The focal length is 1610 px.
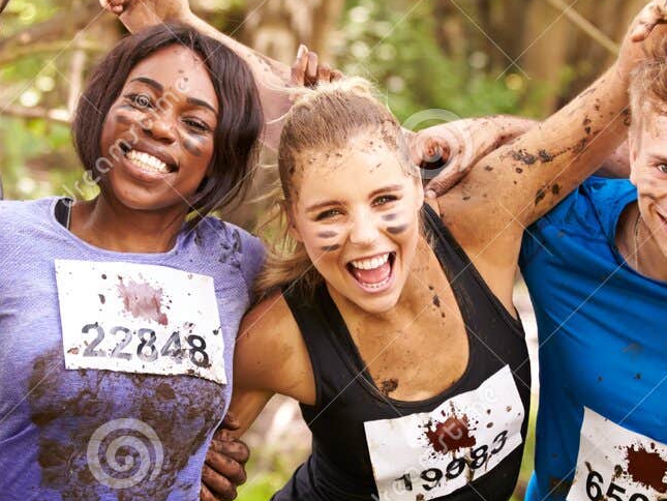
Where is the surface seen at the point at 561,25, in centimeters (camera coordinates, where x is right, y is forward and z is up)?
(154, 1112, 153)

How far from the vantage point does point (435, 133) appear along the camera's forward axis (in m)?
3.58

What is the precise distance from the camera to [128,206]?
325 cm

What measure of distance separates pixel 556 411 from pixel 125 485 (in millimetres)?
986

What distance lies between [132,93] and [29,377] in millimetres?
632

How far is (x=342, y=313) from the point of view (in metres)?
3.36

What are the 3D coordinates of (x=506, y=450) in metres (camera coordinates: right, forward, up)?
(0.36, 3.34, -0.41)

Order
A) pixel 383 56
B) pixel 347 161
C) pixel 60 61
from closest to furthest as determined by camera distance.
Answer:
pixel 347 161 → pixel 60 61 → pixel 383 56

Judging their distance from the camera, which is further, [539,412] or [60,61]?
[60,61]

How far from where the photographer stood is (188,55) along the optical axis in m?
3.34

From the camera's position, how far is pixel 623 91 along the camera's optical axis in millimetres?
3380

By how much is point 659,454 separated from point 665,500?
3.9 inches

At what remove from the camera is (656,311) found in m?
3.38

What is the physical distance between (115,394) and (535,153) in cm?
105

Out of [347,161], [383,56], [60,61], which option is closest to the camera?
[347,161]

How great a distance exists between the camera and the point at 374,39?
11.4m

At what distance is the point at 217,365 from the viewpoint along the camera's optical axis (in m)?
3.18

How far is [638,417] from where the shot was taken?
3346mm

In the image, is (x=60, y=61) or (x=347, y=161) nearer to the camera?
(x=347, y=161)

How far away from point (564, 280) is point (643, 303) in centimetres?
18

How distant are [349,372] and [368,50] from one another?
8116 mm

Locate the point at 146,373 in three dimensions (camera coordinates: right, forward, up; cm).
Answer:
(-36, 308, -24)

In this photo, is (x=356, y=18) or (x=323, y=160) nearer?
(x=323, y=160)
